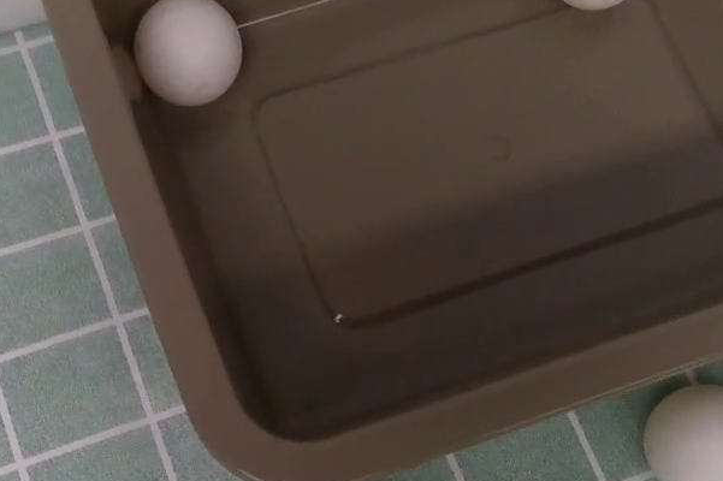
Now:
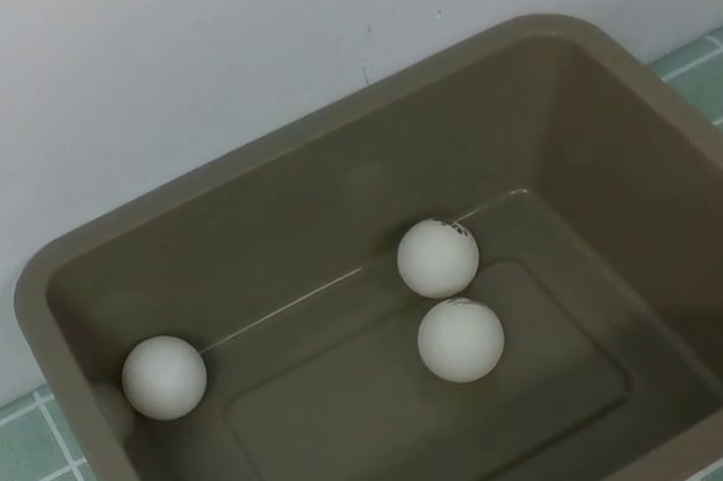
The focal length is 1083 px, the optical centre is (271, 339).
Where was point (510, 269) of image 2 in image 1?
[633, 8]
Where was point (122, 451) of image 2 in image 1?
[136, 135]
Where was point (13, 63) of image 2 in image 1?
out of view
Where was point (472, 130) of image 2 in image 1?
out of view
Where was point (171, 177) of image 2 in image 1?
out of view
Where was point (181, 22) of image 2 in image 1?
out of view
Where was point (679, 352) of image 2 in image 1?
out of view
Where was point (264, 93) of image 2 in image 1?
out of view
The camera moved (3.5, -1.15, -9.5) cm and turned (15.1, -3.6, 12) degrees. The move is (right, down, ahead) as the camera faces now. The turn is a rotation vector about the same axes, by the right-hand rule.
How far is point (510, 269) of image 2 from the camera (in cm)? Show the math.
Match in image 1: (633, 8)
Lens distortion: small
Without the rotation = (633, 8) rotated by (-15.1, 3.6, -12) degrees = (643, 226)
Disparity in x = 643 − 510 = 133 px
Pixels from centre = 643 − 271 = 372 px
Depth = (focal length × move right − pixels from centre × move ahead) ÷ disparity = (1083 × 3.5 − 372 × (-9.5)) ÷ 133 = (3790.5 − (-3534)) ÷ 133 = 7324.5 ÷ 133 = 55.1 cm
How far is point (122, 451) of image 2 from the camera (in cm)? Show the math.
Match in image 1: (136, 135)
Lens distortion: small
Without the rotation = (136, 135) rotated by (-15.1, 3.6, -12) degrees = (197, 446)
Disparity in x = 197 − 122 = 75 px
Pixels from centre = 197 − 271 = -74 px
Depth = (focal length × move right − pixels from centre × move ahead) ÷ disparity = (1083 × 3.5 − (-74) × (-9.5)) ÷ 75 = (3790.5 − 703) ÷ 75 = 3087.5 ÷ 75 = 41.2 cm
